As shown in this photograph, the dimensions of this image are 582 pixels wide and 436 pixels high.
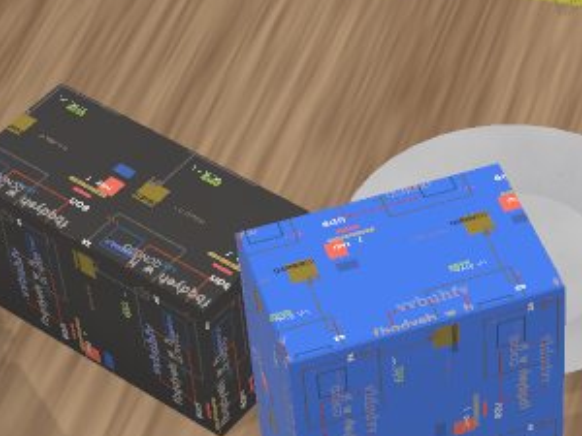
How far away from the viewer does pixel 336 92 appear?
105.5 centimetres

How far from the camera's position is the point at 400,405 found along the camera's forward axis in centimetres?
75.4

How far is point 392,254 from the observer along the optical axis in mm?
752

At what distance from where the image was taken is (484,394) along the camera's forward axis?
0.76 meters

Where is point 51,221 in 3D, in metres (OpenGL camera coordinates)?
(-0.095, -0.001, -0.897)

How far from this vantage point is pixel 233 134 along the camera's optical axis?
1039 mm

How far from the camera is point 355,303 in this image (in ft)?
2.42

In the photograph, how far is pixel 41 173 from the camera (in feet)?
3.01

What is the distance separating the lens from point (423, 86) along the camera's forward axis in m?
1.05

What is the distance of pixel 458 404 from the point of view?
0.76 m
